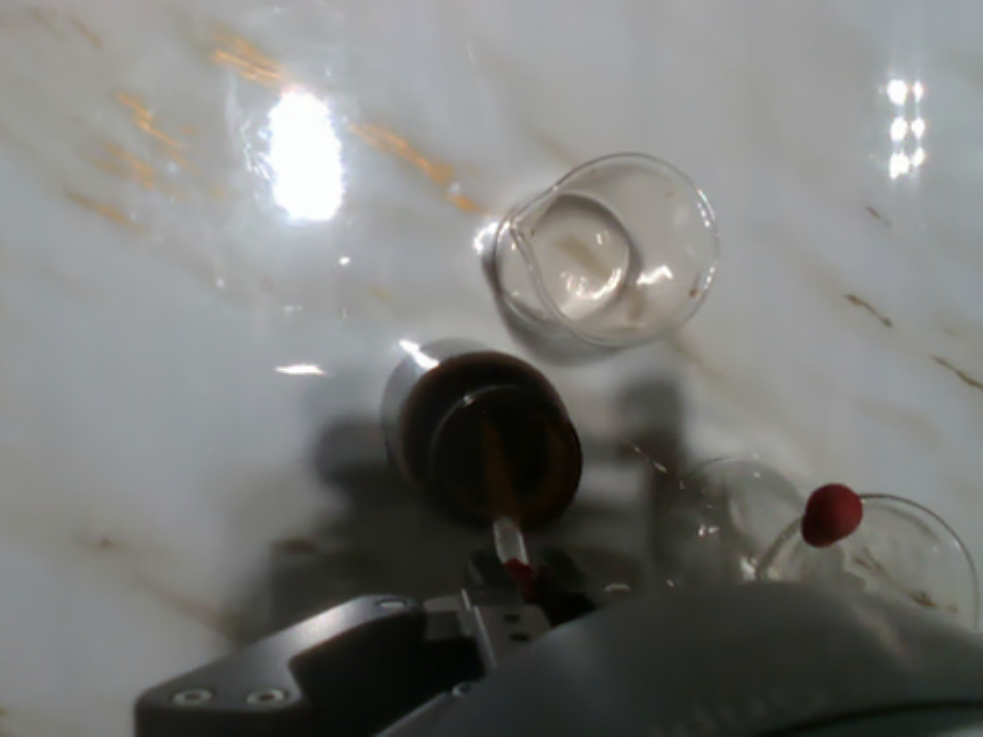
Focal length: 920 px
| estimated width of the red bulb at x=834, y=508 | 1.7 centimetres |
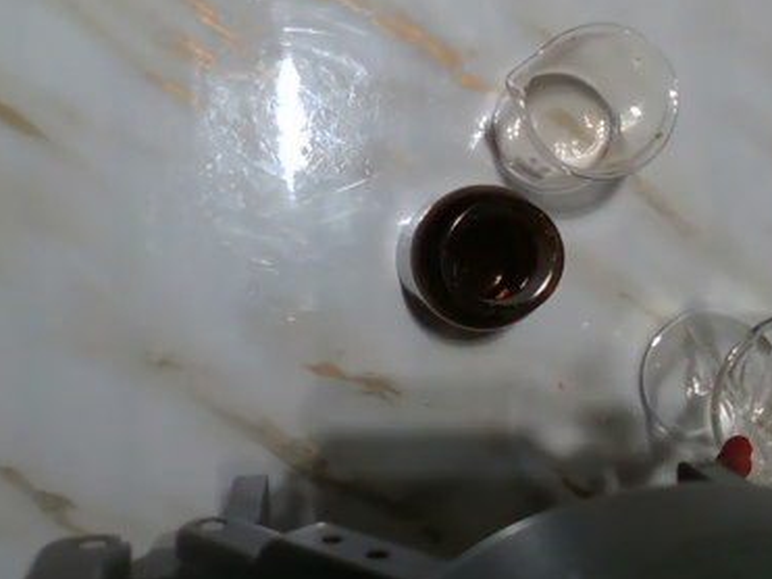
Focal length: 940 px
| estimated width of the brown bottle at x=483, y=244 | 5.3 centimetres |
